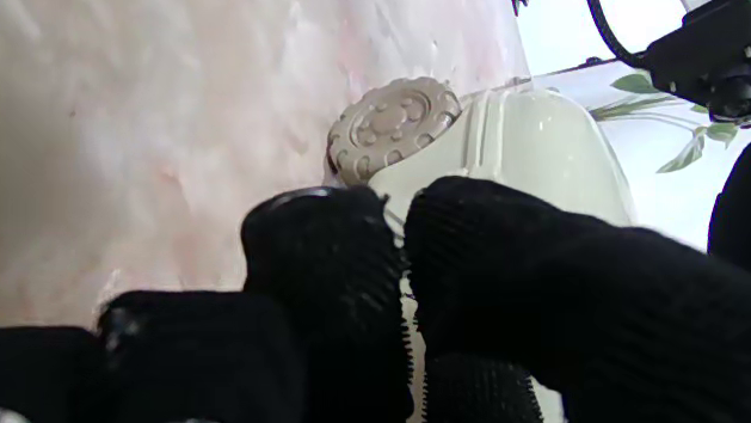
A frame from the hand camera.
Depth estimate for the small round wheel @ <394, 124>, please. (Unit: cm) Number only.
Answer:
26.4
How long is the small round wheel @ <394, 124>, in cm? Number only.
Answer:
6.1
